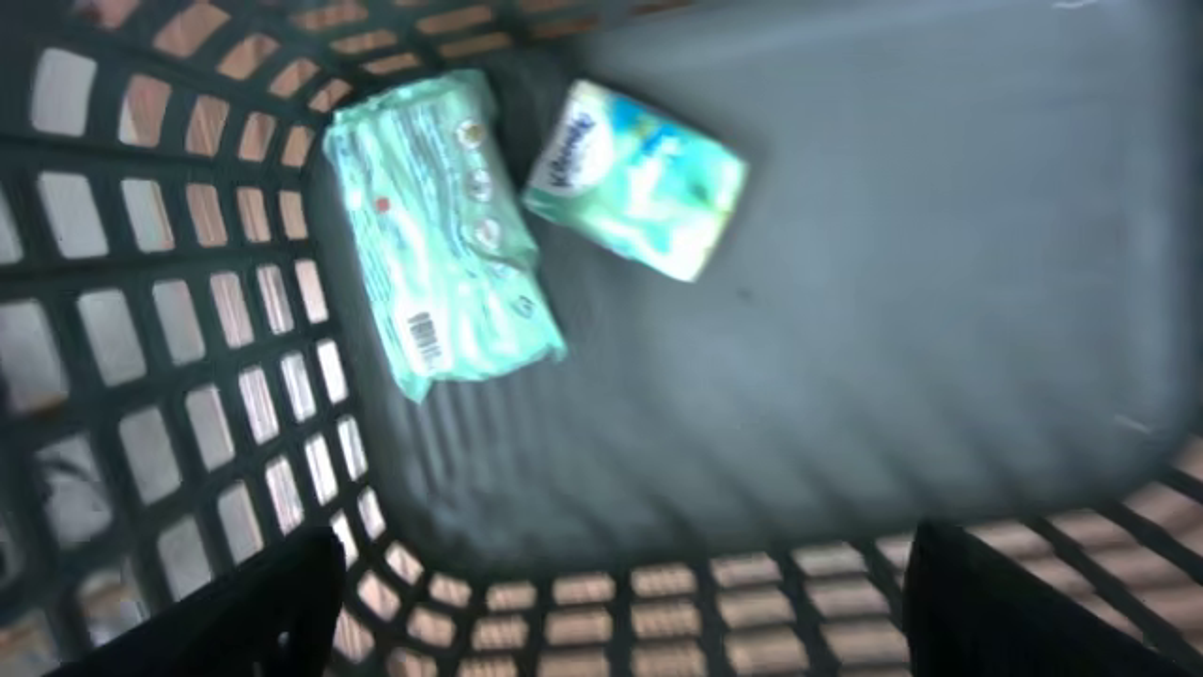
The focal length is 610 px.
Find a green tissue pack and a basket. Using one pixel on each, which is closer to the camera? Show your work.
Green tissue pack: pixel (636, 173), depth: about 23.2 cm
Basket: pixel (170, 377), depth: about 18.5 cm
Comparison: 18.5 < 23.2
Closer to the camera: basket
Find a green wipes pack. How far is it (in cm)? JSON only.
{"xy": [442, 224], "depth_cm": 24.5}
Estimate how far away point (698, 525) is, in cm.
28.6
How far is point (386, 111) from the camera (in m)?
0.23
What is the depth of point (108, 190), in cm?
17.2
